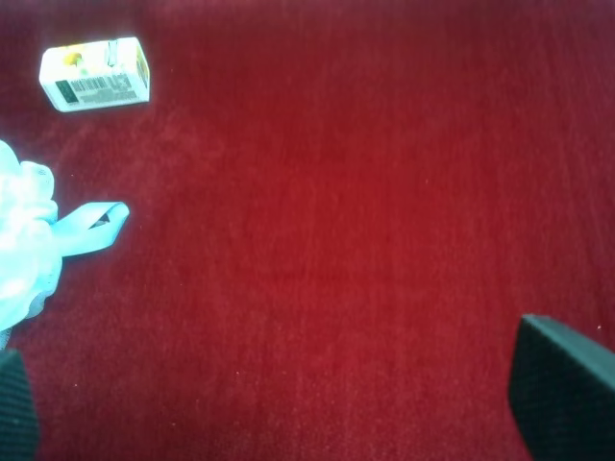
Can you tell how far the spot at pixel [209, 399] is from the camera?
Answer: Roughly 37.3 cm from the viewpoint.
Kindly provide the distance between the spot at pixel [390, 88] and the spot at pixel [349, 423].
Answer: The distance is about 29.1 cm.
Distance from the spot at pixel [311, 236] to the spot at pixel [345, 429]?
Answer: Best guess: 14.2 cm.
From the viewpoint of this shot, is the spot at pixel [349, 423] under 10 cm away? Write 1 for yes and 0 for no.
Answer: 0
Estimate the distance between the camera and the spot at pixel [345, 429].
Answer: Depth: 35.8 cm.
In terms of distance to the camera, which is greater: the spot at pixel [390, 88] or the spot at pixel [311, 236]?
Answer: the spot at pixel [390, 88]
camera to the spot at pixel [354, 338] distance pls
Answer: Around 38.9 cm.
